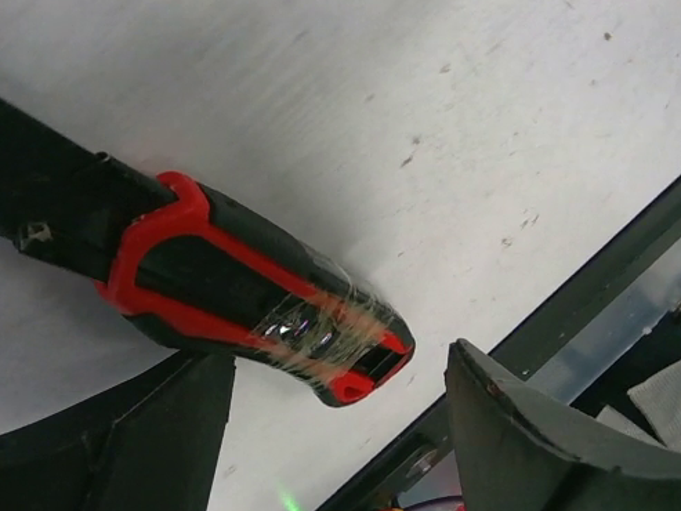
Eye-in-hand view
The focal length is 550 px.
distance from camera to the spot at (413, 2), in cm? 11.5cm.
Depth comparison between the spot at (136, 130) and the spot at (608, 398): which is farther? The spot at (608, 398).
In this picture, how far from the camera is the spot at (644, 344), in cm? 83.8cm.
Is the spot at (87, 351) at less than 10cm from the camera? No.
